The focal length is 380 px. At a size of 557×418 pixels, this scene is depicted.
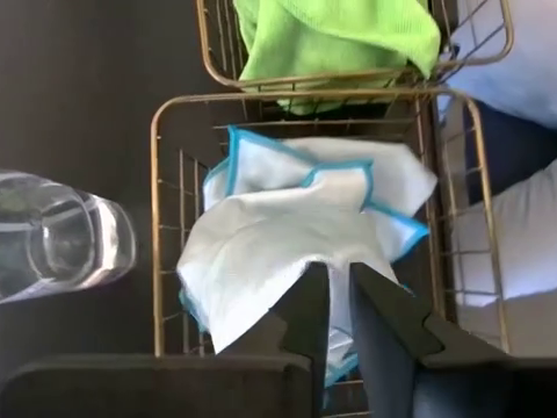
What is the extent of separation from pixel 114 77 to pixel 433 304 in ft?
1.26

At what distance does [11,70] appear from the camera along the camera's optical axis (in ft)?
1.24

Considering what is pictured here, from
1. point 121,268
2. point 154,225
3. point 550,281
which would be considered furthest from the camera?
point 550,281

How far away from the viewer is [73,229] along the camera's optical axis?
0.26 meters

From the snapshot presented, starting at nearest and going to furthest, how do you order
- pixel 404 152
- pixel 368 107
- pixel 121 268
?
pixel 404 152 < pixel 121 268 < pixel 368 107

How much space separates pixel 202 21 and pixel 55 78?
202 mm

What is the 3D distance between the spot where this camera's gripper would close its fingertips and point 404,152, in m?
0.20

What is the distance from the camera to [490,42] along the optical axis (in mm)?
637

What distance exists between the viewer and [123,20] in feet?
1.26

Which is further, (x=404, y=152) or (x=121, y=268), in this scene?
(x=121, y=268)

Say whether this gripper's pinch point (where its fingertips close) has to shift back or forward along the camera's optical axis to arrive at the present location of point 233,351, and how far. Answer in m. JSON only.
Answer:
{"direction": "back", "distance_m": 0.048}

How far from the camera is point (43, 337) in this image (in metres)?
0.35

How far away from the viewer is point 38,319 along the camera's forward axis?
35.0 centimetres

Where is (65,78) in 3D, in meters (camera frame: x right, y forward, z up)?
(-0.204, 0.376, 0.126)

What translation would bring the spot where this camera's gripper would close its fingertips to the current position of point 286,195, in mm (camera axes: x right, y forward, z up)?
(-13, 131, 29)

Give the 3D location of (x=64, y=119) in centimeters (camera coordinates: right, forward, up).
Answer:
(-20.3, 37.1, 8.6)

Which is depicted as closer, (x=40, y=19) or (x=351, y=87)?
(x=351, y=87)

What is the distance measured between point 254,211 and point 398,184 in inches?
4.48

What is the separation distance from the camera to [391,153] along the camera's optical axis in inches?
10.73

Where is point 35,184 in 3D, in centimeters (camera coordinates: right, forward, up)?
(-15.6, 25.3, 1.6)

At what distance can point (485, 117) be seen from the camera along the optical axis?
72.1cm

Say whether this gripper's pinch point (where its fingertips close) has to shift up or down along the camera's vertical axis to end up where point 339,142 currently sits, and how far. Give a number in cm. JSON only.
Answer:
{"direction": "up", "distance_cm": 6.8}

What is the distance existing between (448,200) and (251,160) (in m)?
0.21

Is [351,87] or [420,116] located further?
[420,116]

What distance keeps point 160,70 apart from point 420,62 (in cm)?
25.3

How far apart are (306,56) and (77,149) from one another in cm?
23.4

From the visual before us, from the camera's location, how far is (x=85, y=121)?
37.1cm
